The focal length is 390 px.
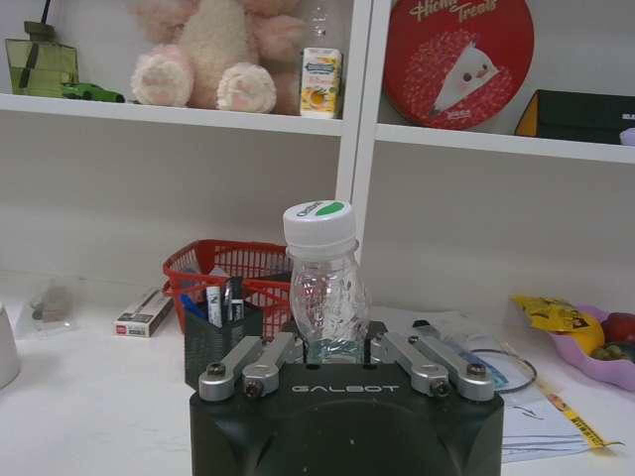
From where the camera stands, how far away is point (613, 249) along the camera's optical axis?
0.666 metres

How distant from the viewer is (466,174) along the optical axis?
0.647 metres

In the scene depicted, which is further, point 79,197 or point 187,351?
point 79,197

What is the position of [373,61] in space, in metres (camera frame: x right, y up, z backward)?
(0.065, 0.188, -0.401)

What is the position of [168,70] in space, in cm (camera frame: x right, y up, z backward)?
(-16.6, 19.8, -44.4)

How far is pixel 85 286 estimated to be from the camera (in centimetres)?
73.4

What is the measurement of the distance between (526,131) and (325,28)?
0.320m

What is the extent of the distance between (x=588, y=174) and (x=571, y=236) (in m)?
0.108

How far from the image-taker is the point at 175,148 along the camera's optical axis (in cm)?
67.3

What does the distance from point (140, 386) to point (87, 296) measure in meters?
0.301

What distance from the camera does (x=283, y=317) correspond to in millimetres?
552

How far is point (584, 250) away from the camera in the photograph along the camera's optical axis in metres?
0.670

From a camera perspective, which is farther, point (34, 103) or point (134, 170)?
point (134, 170)

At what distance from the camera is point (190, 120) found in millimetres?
433

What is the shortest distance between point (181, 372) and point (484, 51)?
0.603m

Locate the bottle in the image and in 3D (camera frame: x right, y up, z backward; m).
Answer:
(324,298), at (0.006, -0.025, -0.166)

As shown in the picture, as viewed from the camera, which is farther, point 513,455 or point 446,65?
point 446,65

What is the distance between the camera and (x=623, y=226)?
2.146ft
